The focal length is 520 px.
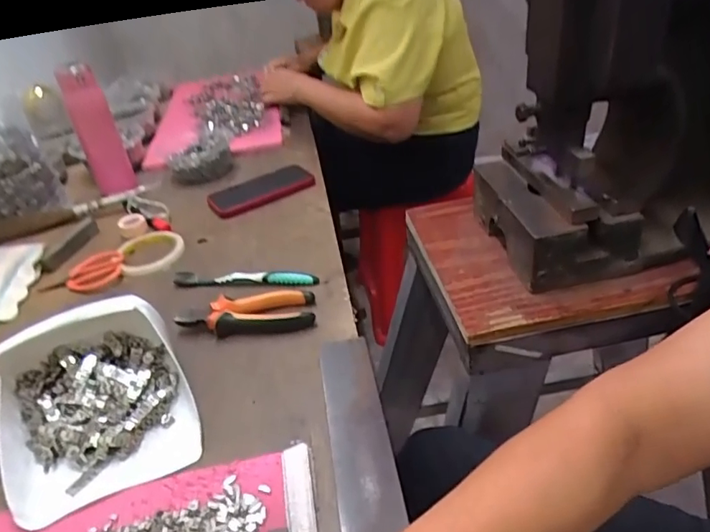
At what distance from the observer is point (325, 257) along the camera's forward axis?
0.674 m

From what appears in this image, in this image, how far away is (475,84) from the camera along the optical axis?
4.219ft

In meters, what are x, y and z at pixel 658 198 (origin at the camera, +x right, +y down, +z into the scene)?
(0.361, -0.081, 0.621)

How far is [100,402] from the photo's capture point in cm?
46.9

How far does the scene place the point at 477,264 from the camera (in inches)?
27.19

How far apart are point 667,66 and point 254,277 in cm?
50.1

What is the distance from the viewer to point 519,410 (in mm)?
655

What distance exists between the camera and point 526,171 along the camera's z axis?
70.2 centimetres

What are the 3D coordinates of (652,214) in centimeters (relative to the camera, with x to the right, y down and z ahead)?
(35.4, -6.1, 62.2)

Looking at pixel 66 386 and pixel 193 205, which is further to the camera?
pixel 193 205

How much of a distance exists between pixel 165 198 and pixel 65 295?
249 mm

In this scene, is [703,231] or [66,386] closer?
[66,386]

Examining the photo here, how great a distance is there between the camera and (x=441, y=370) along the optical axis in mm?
1101

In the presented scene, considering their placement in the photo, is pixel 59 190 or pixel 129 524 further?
pixel 59 190

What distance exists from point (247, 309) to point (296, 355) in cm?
8.9

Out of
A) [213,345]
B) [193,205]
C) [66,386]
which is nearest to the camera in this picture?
[66,386]

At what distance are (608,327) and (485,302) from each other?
141mm

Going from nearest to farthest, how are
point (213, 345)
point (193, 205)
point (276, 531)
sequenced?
point (276, 531) < point (213, 345) < point (193, 205)

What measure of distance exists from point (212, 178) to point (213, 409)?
21.41 inches

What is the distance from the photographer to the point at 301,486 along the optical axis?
0.404 metres

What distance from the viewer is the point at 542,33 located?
64.8 cm

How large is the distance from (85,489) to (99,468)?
0.062 feet

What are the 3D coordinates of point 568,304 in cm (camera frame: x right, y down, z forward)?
(24.3, 4.4, 59.4)
